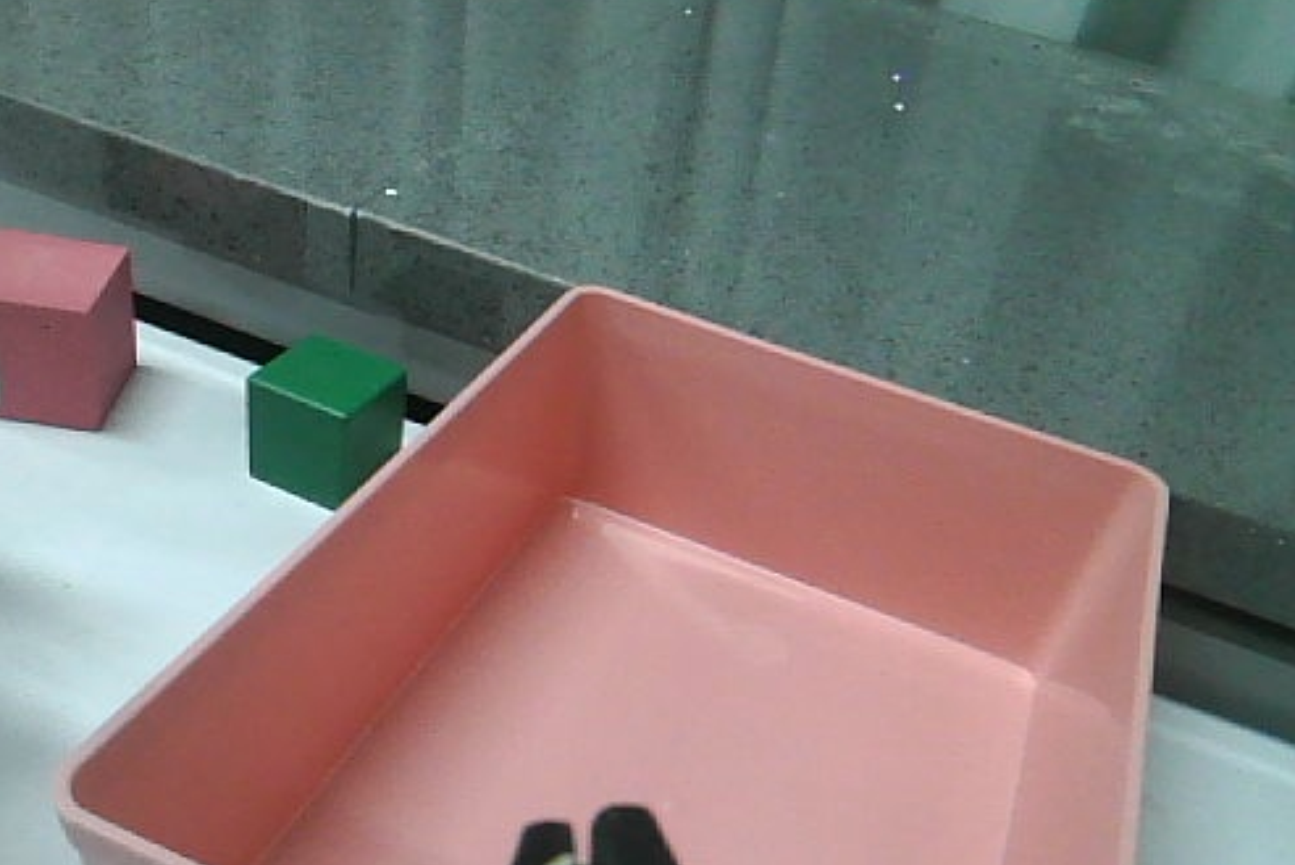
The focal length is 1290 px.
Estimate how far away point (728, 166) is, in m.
0.69
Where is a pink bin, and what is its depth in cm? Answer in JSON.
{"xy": [705, 577], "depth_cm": 55.0}
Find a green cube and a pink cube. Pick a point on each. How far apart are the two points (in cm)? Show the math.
Green cube: at (327, 406), depth ≈ 52.7 cm
Pink cube: at (45, 301), depth ≈ 53.7 cm
Offset in the image plane ≈ 12.5 cm
Depth offset = 53.7 - 52.7 = 1.0 cm
Total distance = √(offset in the image plane² + depth offset²) = √(12.5² + 1.0²) = 12.5 cm
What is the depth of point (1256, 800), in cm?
50.3
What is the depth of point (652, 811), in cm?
44.3
